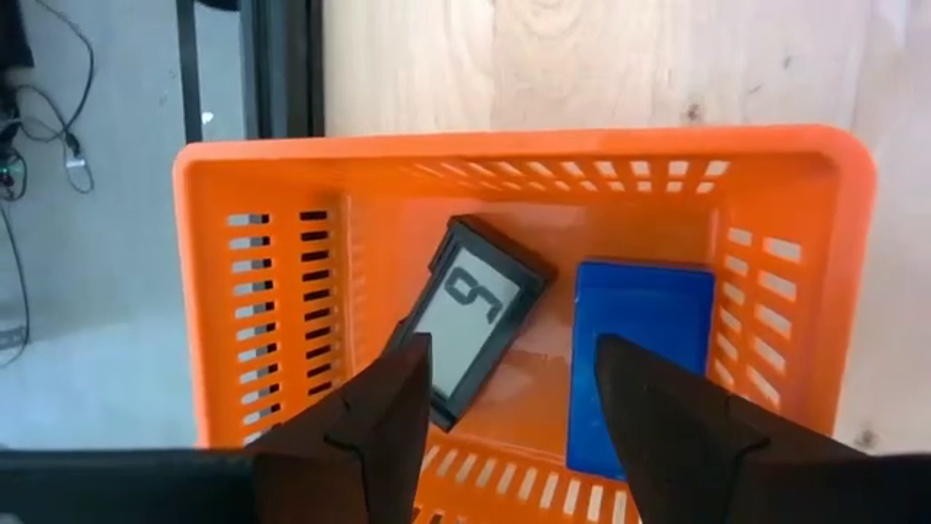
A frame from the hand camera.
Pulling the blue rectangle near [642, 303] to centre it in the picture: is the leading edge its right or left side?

left

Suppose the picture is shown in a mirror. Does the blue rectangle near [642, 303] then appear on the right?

no

